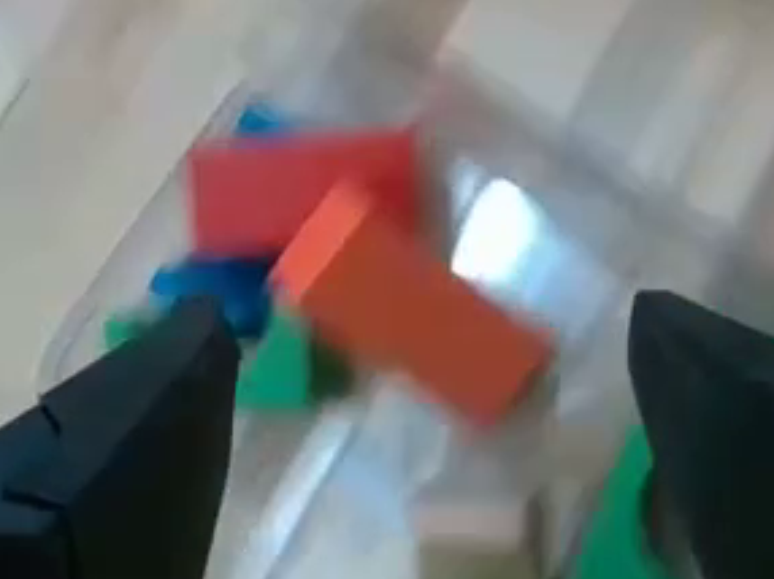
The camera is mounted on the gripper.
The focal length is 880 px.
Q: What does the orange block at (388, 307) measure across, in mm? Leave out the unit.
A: 31
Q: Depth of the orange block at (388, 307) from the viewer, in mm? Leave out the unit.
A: 218
